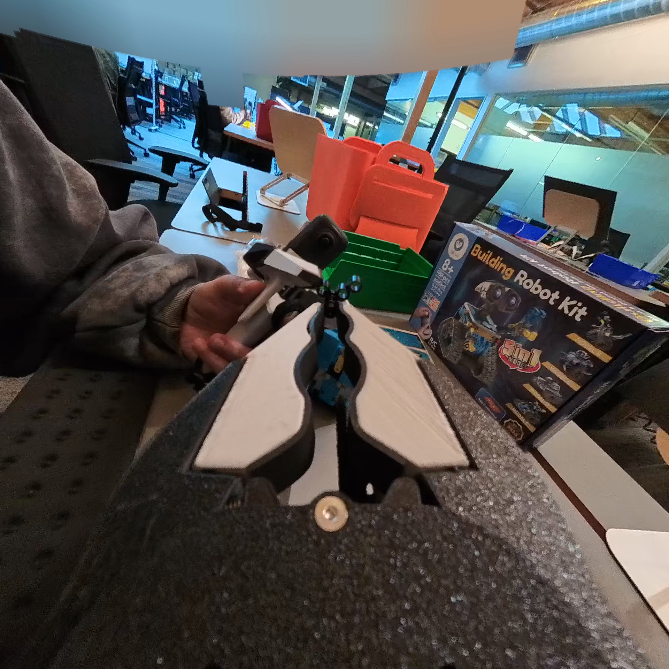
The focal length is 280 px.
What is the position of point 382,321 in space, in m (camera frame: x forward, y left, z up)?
(0.602, -0.102, 0.027)

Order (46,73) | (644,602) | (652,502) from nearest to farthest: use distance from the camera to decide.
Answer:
(644,602), (652,502), (46,73)

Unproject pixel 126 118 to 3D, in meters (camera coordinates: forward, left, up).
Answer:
(3.138, 2.328, 2.410)

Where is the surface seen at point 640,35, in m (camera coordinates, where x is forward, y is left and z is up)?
(3.003, -3.271, 3.204)

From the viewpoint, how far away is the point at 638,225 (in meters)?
3.044

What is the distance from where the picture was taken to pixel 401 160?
118.5 centimetres

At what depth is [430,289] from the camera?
1.871 feet

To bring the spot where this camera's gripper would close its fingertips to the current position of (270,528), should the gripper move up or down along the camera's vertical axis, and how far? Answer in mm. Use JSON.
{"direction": "down", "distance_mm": 49}

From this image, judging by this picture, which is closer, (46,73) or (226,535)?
(226,535)

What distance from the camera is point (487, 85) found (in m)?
4.704

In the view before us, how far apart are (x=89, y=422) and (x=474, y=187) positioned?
1.487m

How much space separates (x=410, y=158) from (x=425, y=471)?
31.20 inches

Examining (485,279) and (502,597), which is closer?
(502,597)

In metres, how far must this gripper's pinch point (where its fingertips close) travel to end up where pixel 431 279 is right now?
0.472

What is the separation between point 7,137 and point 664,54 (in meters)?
5.187

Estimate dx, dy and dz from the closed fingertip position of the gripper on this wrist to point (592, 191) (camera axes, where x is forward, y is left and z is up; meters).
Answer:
(1.324, -1.358, 0.739)

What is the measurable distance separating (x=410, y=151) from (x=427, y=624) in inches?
32.06

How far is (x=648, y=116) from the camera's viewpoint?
316.0 centimetres

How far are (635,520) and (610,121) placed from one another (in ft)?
17.086

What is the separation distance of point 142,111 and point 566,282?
692.2 centimetres

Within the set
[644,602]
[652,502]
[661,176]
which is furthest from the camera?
[661,176]

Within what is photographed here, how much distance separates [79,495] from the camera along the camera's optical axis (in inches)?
7.87

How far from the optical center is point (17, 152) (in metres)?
0.231

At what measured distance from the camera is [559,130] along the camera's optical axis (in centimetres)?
396.5

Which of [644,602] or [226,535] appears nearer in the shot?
[226,535]

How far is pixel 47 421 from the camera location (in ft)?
0.755

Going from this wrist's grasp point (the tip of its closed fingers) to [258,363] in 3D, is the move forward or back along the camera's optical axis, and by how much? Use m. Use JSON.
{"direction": "back", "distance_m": 0.059}
